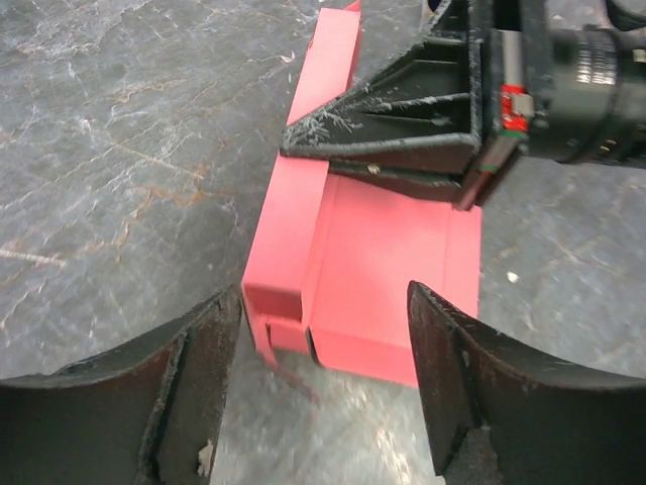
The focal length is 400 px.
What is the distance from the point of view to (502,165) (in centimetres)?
16.1

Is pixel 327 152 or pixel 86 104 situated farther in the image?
pixel 86 104

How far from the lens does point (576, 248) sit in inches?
11.48

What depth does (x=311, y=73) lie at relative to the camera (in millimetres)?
190

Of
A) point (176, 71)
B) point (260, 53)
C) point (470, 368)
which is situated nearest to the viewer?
point (470, 368)

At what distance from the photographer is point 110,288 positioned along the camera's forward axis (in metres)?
0.212

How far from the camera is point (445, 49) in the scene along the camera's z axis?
0.582 feet

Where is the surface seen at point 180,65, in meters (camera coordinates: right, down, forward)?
(-0.103, -0.123, 0.270)

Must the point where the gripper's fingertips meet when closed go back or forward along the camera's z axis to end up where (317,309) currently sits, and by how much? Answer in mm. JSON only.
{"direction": "forward", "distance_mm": 76}

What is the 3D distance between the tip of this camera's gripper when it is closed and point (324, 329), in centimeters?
7.8

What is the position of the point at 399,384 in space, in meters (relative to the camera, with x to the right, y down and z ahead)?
(0.041, 0.082, 0.229)

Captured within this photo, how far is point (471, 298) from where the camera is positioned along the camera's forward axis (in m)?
0.240

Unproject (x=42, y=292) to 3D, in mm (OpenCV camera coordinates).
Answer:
(-150, 26, 204)

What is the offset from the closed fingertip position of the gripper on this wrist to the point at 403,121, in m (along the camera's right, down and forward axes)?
(0.034, -0.072, 0.022)

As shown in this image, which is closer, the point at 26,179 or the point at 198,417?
the point at 198,417

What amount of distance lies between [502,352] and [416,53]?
0.472 feet

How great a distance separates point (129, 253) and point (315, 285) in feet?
0.348

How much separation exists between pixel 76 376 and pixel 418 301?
9.8 cm

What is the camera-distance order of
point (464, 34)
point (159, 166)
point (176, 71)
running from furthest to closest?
point (176, 71) → point (159, 166) → point (464, 34)

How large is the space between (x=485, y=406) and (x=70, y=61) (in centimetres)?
30.5

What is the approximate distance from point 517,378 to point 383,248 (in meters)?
0.180

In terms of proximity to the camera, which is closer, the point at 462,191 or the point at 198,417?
the point at 198,417

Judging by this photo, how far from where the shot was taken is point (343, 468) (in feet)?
0.679

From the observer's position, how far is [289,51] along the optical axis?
0.295 meters

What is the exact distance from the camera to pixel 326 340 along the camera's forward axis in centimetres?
22.2

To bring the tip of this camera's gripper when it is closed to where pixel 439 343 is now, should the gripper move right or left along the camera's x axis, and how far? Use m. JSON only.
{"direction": "right", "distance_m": 0.031}

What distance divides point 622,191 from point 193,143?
336mm
